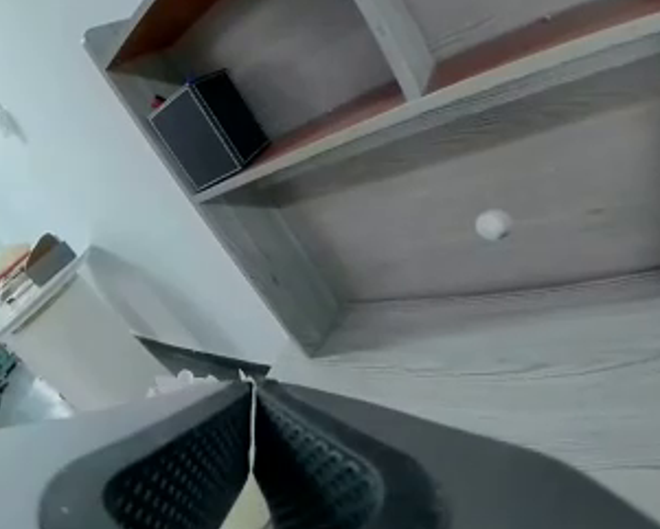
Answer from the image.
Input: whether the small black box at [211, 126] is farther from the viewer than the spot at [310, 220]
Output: No
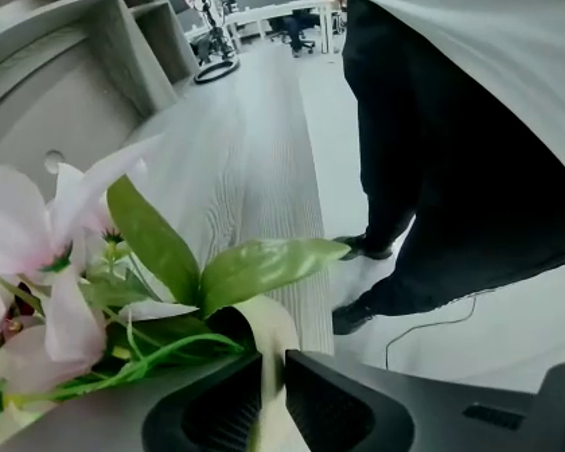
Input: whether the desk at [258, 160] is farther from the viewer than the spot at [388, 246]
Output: No
